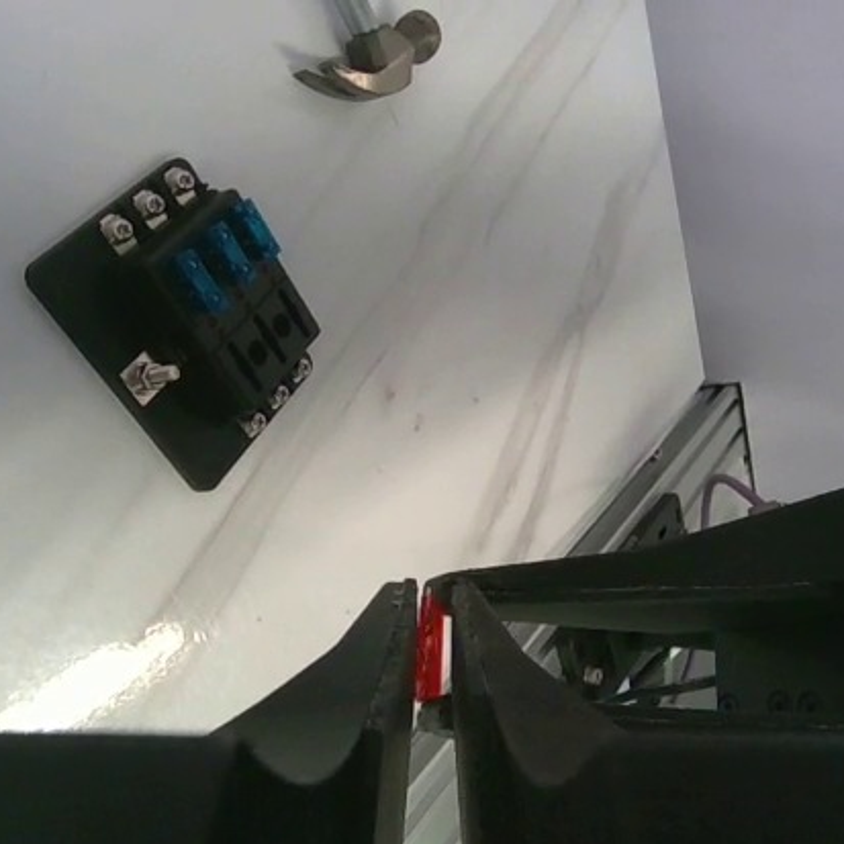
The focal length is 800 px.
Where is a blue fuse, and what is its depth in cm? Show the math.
Pixel: (209, 295)
Edge pixels: (181, 255), (220, 312)
Size in the image = √((220 − 181)² + (312 − 255)²) = 69 px
Physical size ≈ 1.9 cm
Depth = focal length × physical size / size in the image = 800 × 1.9 / 69 = 22.0 cm
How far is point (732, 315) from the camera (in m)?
0.69
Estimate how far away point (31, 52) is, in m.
0.22
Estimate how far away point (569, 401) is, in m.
0.48
